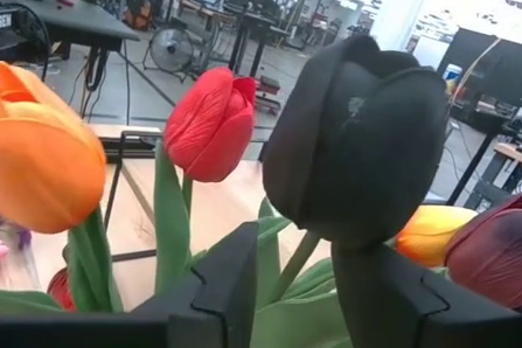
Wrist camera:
Would the orange tulip @ (436, 222) sit on the right once the photo is rotated through 180 degrees?
no
To help someone find the red tulip @ (209, 122), should I tell them to look right of the orange tulip @ (436, 222) in the image?
no
Suppose you tipped the photo onto its side so its top edge faced right. Which of the orange tulip @ (436, 222) or the red tulip @ (209, 122) would sit nearer the right edge?
the red tulip
